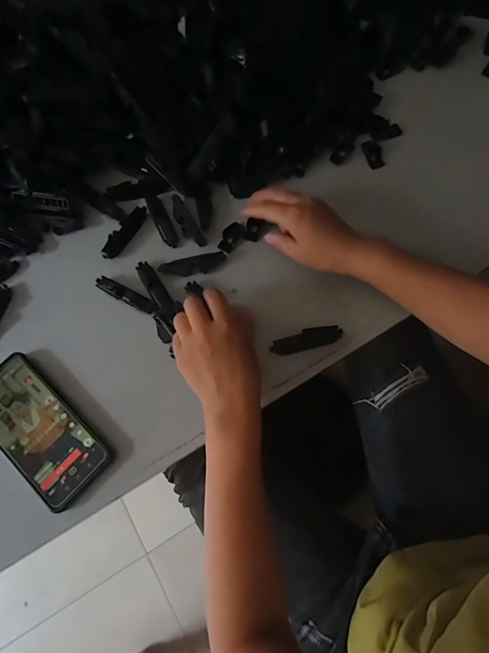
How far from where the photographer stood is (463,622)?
0.774 ft

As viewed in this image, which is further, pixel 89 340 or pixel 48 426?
pixel 89 340

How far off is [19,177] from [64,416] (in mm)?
284

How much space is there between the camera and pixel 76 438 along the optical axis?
366 millimetres

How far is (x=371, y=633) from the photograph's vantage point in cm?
35.1

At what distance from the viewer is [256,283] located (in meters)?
0.418

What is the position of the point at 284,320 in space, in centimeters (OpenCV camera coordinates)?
(4.5, -0.7, 39.9)

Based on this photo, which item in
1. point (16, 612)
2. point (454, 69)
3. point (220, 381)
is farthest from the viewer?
point (16, 612)

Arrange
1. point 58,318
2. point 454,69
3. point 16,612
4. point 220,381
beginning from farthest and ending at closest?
point 16,612 → point 454,69 → point 58,318 → point 220,381

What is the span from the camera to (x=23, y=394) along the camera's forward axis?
0.382 meters

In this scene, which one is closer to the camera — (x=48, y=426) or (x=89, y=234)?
(x=48, y=426)

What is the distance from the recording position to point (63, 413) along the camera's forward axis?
376 millimetres

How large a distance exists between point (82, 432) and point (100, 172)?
0.340 metres

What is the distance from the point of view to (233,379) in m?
0.328

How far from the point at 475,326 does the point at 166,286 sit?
0.335 meters

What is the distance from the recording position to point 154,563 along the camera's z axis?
82.8 centimetres

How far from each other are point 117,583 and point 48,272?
0.770 metres

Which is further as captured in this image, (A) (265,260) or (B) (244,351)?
(A) (265,260)

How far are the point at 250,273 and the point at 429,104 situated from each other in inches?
13.63

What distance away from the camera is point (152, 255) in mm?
442

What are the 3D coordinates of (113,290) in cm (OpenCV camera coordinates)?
(-15.6, -4.2, 42.1)

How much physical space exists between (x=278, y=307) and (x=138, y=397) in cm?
20.6

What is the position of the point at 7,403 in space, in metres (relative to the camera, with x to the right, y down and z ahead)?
(-0.256, 0.084, 0.378)
